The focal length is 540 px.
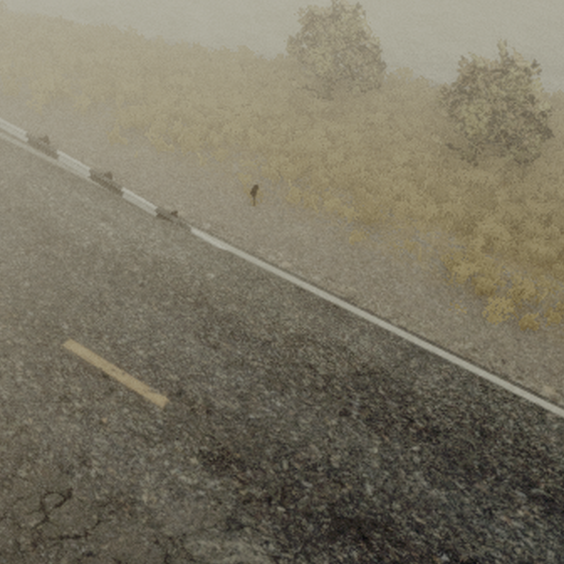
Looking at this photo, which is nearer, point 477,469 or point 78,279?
point 477,469

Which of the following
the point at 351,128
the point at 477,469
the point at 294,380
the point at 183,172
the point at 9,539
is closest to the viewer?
the point at 9,539

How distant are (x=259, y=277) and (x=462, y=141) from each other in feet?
26.9

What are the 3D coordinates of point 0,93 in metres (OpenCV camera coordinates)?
(-8.08, -5.60, 16.34)

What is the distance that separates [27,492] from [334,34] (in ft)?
44.0

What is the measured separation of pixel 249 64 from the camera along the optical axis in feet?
61.1

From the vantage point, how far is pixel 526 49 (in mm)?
22238

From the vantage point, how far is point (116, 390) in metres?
9.55

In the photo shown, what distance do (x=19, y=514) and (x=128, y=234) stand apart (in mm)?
5763

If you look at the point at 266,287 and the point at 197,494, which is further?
the point at 266,287

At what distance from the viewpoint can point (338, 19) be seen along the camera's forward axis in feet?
53.2

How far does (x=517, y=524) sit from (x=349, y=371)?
3561 mm

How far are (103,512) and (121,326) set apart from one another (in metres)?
3.27

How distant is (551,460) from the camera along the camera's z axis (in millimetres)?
8843

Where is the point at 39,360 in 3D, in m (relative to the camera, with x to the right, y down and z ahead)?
(-4.03, 1.25, 9.92)

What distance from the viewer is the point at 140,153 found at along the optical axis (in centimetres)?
1464

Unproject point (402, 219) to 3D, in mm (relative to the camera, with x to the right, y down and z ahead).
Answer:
(3108, -1645, 13347)

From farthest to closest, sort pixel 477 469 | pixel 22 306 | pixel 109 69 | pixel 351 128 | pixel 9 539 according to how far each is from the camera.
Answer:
pixel 109 69 → pixel 351 128 → pixel 22 306 → pixel 477 469 → pixel 9 539

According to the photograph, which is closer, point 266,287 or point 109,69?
point 266,287

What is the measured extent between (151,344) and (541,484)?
23.0ft

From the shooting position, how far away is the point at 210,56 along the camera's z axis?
61.4 ft

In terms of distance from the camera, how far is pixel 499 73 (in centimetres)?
1306

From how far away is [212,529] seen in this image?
812cm
